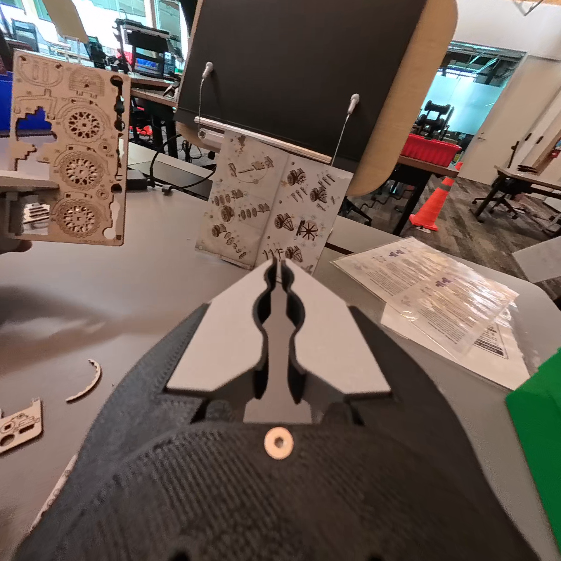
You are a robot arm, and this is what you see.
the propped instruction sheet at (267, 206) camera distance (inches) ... 13
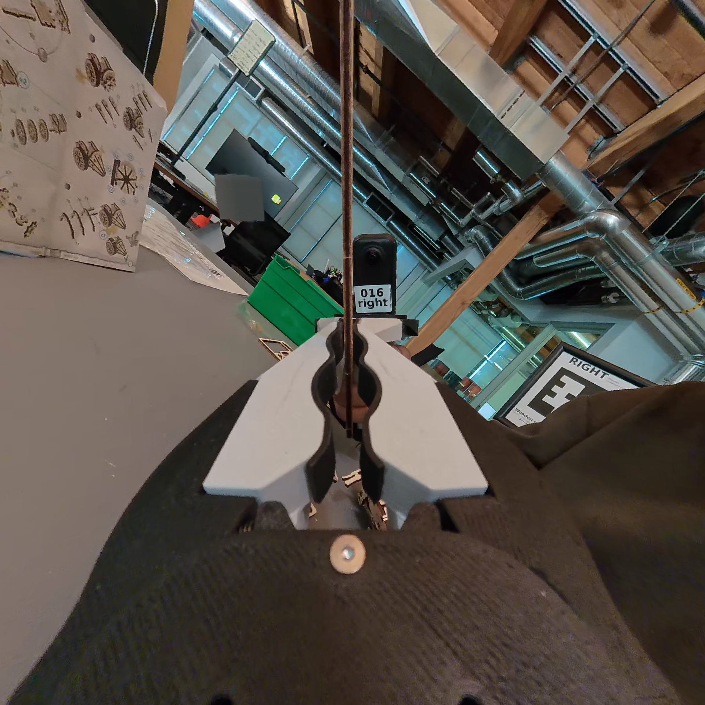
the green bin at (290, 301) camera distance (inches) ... 21
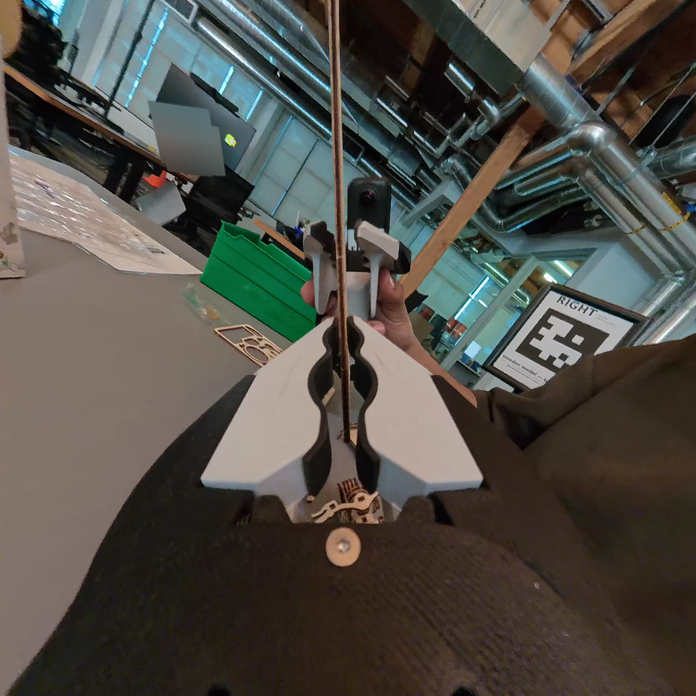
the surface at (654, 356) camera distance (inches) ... 13
